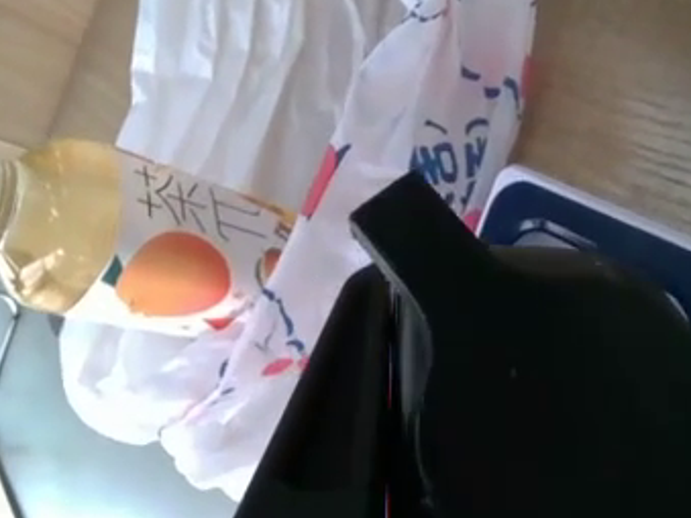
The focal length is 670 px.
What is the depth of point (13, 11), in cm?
61.2
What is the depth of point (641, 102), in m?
0.250
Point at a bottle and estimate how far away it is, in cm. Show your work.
Pixel: (129, 247)
Edges: (52, 313), (114, 146)
Size in the image = √((114 - 52)² + (313 - 146)²) = 178 px
Actual size ≈ 6.7 cm
Distance = focal length × actual size / size in the image = 670 × 6.7 / 178 = 25.2 cm
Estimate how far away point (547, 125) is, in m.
0.276
